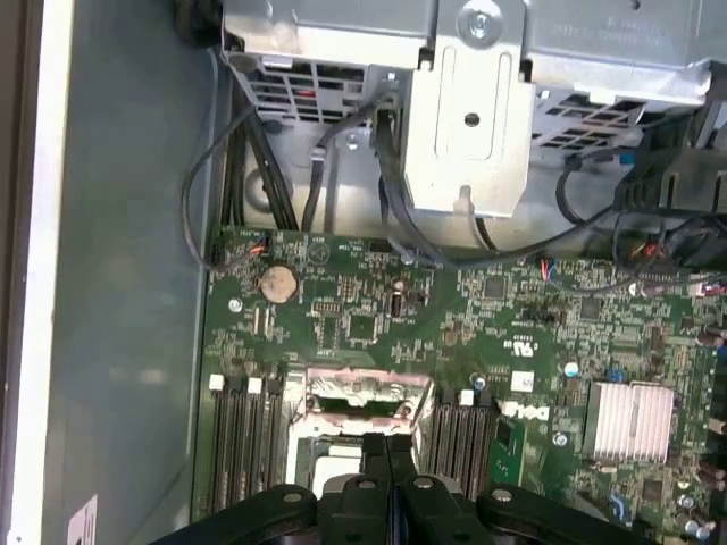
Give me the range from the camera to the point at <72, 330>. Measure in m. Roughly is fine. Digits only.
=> 0.13
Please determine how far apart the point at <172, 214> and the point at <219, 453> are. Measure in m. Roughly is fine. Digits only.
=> 0.14
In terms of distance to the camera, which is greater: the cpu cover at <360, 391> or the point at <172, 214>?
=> cpu cover at <360, 391>
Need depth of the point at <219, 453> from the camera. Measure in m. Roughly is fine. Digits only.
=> 0.25
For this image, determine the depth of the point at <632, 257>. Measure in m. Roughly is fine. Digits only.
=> 0.26
